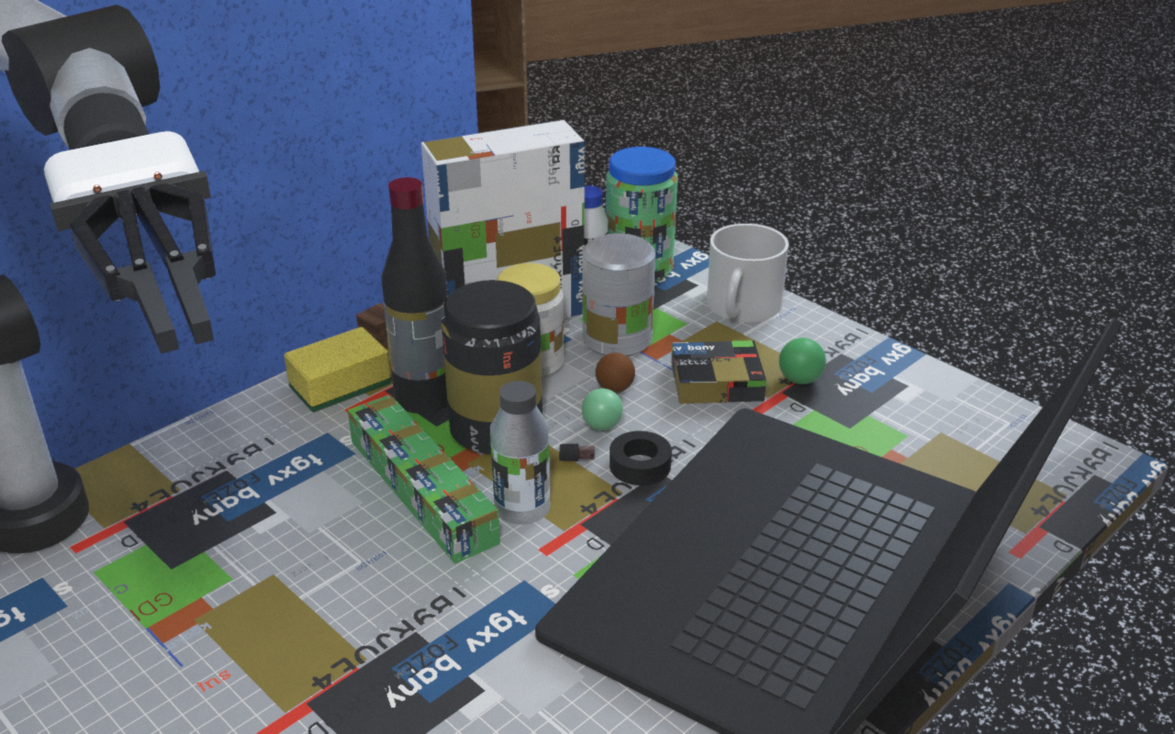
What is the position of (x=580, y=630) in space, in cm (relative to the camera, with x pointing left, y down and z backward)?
(0.5, 20.3, -94.2)

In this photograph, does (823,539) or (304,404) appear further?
(304,404)

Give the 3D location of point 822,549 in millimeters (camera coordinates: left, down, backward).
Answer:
(-195, 151, -1016)

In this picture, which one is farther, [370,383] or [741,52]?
[741,52]

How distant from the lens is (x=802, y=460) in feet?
3.66

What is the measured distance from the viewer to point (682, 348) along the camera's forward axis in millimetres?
1242

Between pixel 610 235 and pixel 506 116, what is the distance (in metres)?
1.86

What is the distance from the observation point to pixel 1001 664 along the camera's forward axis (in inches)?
78.23

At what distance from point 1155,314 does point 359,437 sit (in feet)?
7.68

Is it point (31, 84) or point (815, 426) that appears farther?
point (815, 426)

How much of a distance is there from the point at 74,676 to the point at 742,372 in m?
0.65

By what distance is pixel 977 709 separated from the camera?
191.1cm

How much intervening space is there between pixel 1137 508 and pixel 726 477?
1.238 feet

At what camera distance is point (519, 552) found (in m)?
1.03

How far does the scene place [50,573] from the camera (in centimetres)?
101.0

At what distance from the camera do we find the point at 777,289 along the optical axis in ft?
4.35

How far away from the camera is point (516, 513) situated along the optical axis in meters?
1.05
